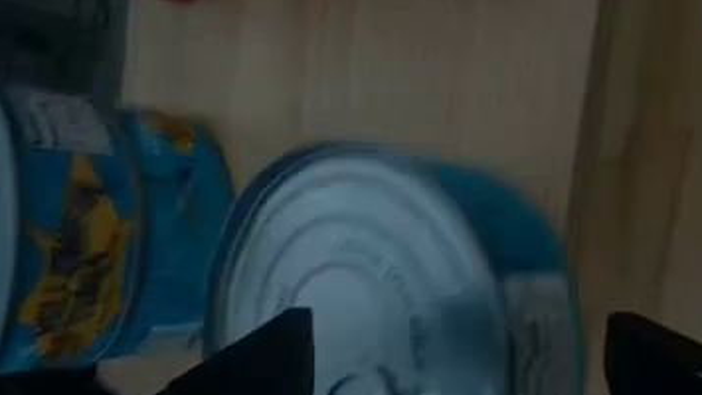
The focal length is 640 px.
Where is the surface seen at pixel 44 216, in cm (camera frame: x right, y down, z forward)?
(-7.3, 0.5, 16.0)

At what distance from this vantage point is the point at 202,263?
18.8cm

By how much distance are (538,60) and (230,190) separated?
0.107 m

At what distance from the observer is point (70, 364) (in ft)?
0.601

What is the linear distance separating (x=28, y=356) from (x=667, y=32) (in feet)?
0.826

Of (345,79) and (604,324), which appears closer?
(345,79)

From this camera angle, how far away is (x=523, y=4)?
134 mm

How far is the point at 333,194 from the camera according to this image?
0.132 metres

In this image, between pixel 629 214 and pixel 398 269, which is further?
pixel 629 214

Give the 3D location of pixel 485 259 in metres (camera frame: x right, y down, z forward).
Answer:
(0.024, 0.011, 0.111)

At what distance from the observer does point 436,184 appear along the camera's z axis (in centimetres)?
11.8

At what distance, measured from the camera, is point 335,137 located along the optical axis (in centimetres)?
17.4

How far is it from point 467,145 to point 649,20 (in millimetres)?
163

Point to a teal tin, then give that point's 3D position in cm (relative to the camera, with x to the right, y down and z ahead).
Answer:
[410,326], at (1.1, 2.4, 11.8)

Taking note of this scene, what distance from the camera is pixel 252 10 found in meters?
0.203

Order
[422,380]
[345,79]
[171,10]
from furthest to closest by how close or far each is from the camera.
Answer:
[171,10] → [345,79] → [422,380]

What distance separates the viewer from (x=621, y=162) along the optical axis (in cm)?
26.3
